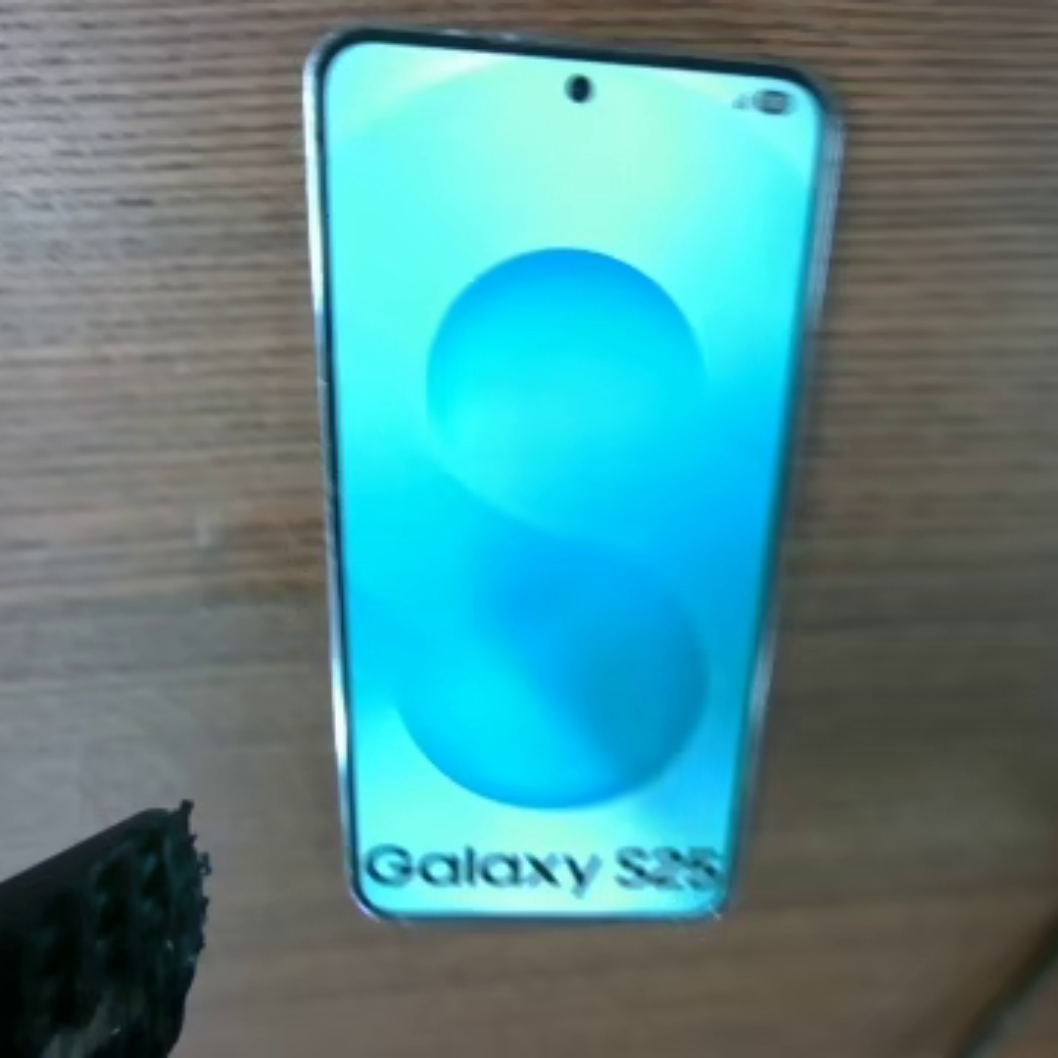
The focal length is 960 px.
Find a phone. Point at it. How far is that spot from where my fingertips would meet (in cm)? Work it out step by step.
Where the fingertips would meet: pixel (653, 869), depth ≈ 9.5 cm
Phone: pixel (574, 195), depth ≈ 13.5 cm
Ahead = object depth − fingertip depth = 13.5 − 9.5 = 4.0 cm
Right of the fingertips ≈ -1.2 cm
Down from the fingertips ≈ -8.1 cm
Straight-line distance = √(ahead² + right² + down²) = √(4.0² + (-1.2)² + (-8.1)²) = 9.1 cm
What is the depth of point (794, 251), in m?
0.141
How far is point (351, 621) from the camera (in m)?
0.155
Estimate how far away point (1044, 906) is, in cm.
20.5
